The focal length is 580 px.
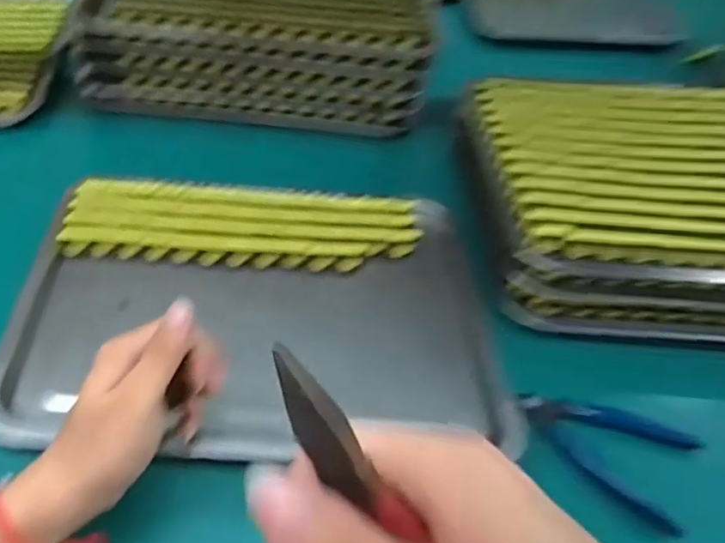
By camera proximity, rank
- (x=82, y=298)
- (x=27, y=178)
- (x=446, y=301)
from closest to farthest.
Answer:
(x=82, y=298) → (x=446, y=301) → (x=27, y=178)

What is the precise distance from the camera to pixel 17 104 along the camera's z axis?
0.58 metres

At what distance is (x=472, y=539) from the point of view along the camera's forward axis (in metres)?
0.16

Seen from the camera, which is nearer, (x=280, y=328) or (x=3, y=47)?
(x=280, y=328)

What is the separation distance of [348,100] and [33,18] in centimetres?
43.1

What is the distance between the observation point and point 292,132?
0.69 meters

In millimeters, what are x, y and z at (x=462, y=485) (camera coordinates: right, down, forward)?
(25, 57, 167)

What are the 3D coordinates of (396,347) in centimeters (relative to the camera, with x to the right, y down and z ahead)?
(2.3, 5.9, 47.5)

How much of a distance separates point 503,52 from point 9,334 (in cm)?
71.7

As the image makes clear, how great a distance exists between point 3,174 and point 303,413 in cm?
58.3

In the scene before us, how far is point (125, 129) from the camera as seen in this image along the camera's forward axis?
2.114 feet

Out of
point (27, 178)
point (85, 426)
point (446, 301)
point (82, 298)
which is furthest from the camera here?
point (27, 178)

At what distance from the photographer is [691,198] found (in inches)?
22.02

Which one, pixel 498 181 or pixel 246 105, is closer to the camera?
pixel 498 181

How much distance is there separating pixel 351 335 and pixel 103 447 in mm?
232

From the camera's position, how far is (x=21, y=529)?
27.3cm

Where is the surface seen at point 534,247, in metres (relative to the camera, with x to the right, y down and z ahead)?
(0.132, -0.021, 0.503)

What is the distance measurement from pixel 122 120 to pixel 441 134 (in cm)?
37.1

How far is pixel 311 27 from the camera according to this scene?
0.58 meters

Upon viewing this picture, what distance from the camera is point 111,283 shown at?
1.556ft

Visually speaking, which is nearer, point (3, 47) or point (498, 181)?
point (498, 181)

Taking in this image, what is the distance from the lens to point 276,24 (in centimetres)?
56.9

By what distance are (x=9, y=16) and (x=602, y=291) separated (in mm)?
745
